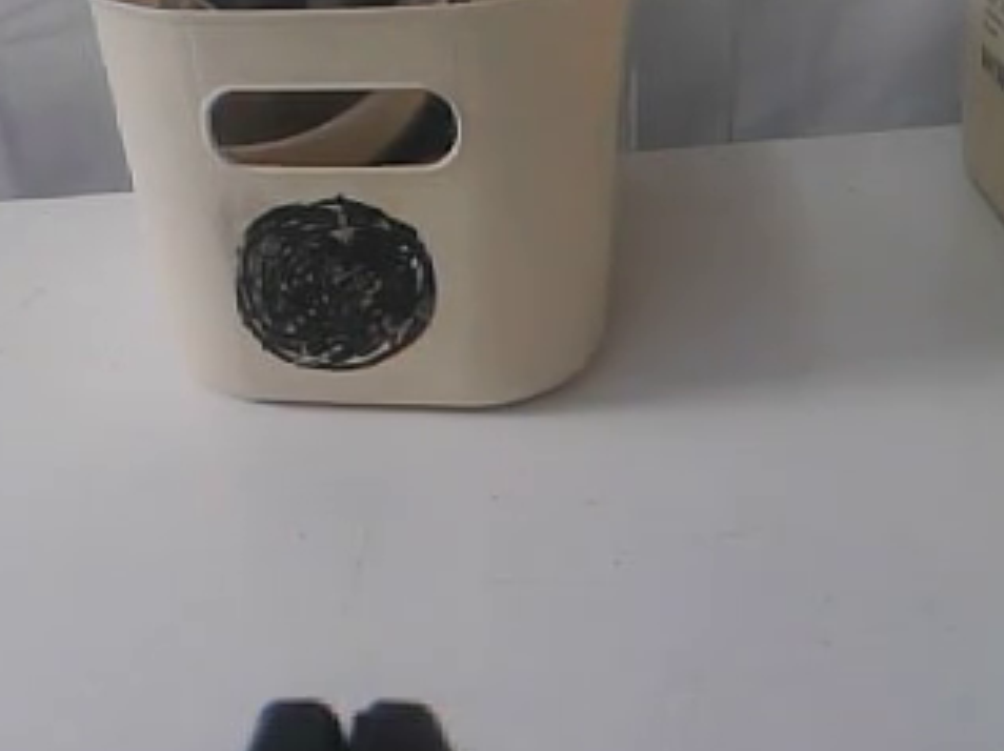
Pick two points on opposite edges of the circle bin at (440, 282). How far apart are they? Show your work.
Physical size ≈ 15.8 cm
Opposite edges: (114, 106), (616, 121)
Size in the image = √((616 - 114)² + (121 - 106)²) = 502 px
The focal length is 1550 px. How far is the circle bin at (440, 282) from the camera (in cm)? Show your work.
Distance from the camera = focal length · physical size / size in the image = 1550 · 15.8 / 502 = 48.8 cm
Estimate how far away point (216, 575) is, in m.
0.459
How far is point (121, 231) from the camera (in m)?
0.690
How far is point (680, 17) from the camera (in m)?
0.754
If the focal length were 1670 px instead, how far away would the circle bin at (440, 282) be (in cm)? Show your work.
Distance from the camera = focal length · physical size / size in the image = 1670 · 15.8 / 502 = 52.6 cm
